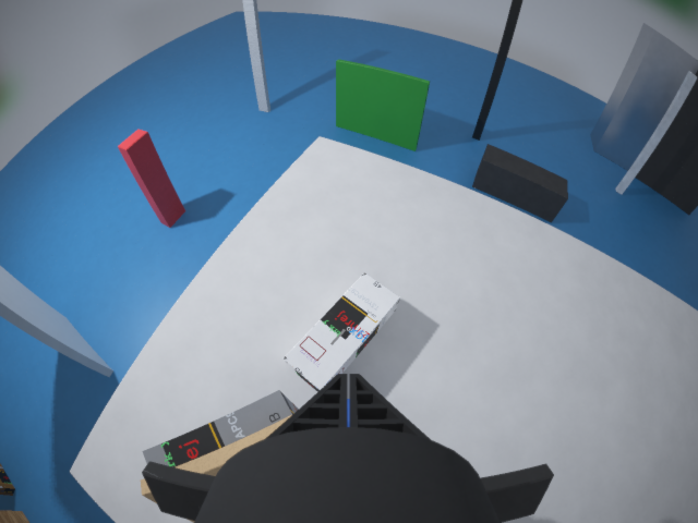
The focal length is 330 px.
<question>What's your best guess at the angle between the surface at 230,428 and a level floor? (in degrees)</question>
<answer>0</answer>
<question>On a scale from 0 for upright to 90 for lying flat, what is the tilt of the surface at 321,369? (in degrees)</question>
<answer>90</answer>
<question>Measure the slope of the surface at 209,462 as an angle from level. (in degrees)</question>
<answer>27</answer>
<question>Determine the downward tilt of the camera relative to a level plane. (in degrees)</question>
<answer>57</answer>
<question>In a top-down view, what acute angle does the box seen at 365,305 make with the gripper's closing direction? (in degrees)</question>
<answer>51</answer>
